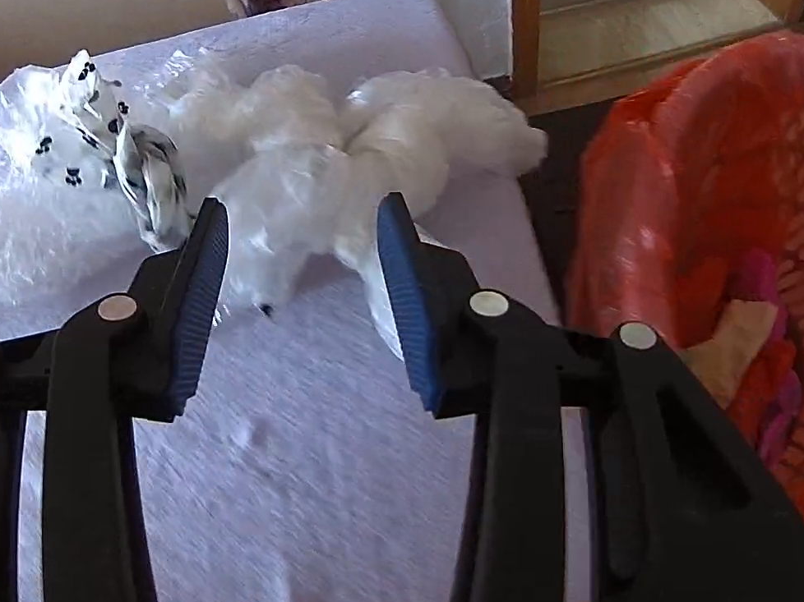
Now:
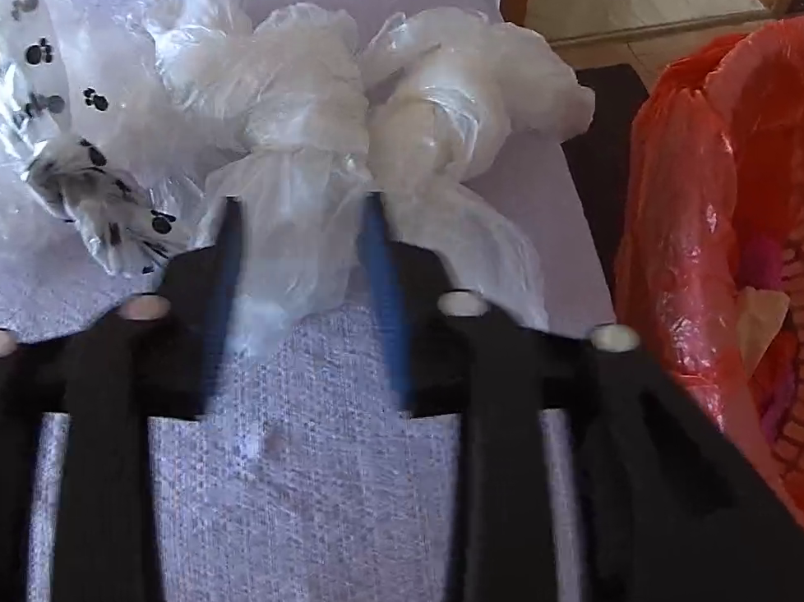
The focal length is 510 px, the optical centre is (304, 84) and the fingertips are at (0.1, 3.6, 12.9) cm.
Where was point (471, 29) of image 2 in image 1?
[416, 88]
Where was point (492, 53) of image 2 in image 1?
[437, 107]
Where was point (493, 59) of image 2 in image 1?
[439, 112]
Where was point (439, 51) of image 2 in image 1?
[390, 108]
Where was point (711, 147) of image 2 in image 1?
[649, 172]
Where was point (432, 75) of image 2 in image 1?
[383, 129]
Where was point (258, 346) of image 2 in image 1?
[248, 353]
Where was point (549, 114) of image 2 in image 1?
[495, 155]
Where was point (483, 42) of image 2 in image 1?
[427, 98]
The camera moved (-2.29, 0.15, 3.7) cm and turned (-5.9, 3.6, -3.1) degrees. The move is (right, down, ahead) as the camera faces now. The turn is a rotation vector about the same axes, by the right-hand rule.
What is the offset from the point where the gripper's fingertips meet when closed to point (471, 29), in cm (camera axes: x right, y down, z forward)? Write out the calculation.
In image 1: (416, 88)
Lens distortion: small
Corrected for the turn = (416, 88) rotated by (5.9, -3.6, 3.1) degrees = (384, 41)
Shift in x = 384 - 471 = -87 px
Pixels from centre = 384 - 304 = 80 px
Depth = (focal length * move right - pixels from centre * move ahead) / shift = (510 * (-2.29) - 80 * 3.7) / (-87) = (-1167.9 - 296) / (-87) = -1463.9 / (-87) = 16.8 cm
Right of the camera: about 5.8 cm
Down from the camera: about -1.9 cm
Offset = (right, down, depth) - fingertips = (5.8, -1.9, 16.8) - (0.1, 3.6, 12.9) = (5.7, -5.5, 3.9) cm
Would closing now pinch that exact spot? no
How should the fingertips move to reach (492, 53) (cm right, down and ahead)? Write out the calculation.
In image 1: (437, 107)
Lens distortion: small
Corrected for the turn = (437, 107) rotated by (5.9, -3.6, 3.1) degrees = (403, 61)
Shift in x = 403 - 492 = -89 px
Pixels from centre = 403 - 304 = 99 px
Depth = (focal length * move right - pixels from centre * move ahead) / shift = (510 * (-2.29) - 99 * 3.7) / (-89) = (-1167.9 - 366.3) / (-89) = -1534.2 / (-89) = 17.2 cm
Right of the camera: about 6.7 cm
Down from the camera: about -1.1 cm
Offset = (right, down, depth) - fingertips = (6.7, -1.1, 17.2) - (0.1, 3.6, 12.9) = (6.6, -4.7, 4.3) cm
Would closing now pinch that exact spot? no
